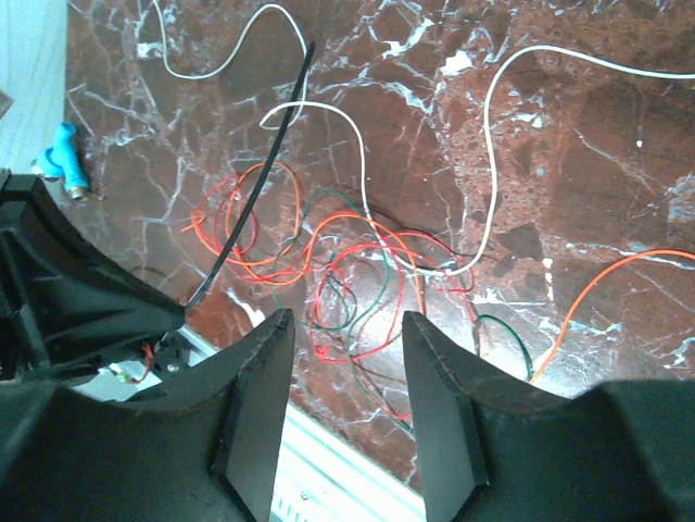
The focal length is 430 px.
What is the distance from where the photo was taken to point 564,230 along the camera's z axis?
0.265 m

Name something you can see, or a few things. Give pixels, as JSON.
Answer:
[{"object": "wires", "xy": [358, 247]}, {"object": "zip tie", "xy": [261, 178]}]

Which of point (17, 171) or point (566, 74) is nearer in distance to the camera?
point (566, 74)

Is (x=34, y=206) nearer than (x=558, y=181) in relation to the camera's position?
Yes

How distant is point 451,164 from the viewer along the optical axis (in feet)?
0.989

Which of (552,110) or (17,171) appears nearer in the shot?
(552,110)

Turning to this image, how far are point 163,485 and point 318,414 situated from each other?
36.4 centimetres

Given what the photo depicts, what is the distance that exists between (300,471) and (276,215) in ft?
0.824

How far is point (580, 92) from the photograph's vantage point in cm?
25.2

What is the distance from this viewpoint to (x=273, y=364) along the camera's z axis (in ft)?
0.349

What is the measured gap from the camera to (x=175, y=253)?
49.8 centimetres

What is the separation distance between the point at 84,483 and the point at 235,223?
41.1cm

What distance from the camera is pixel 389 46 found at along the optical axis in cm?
31.7

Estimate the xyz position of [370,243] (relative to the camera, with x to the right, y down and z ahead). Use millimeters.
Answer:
(17, -17, 346)

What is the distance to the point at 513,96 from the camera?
273 millimetres

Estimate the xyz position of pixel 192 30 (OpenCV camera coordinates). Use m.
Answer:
(-0.163, -0.242, 0.437)

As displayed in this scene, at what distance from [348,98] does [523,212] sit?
0.166 meters

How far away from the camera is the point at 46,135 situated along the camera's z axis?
0.658m
